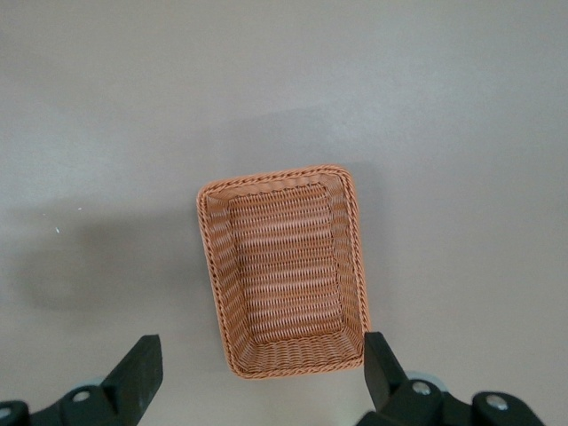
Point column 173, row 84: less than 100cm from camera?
Yes.
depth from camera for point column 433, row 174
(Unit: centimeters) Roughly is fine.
56cm.
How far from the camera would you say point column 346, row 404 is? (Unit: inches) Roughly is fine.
25in.
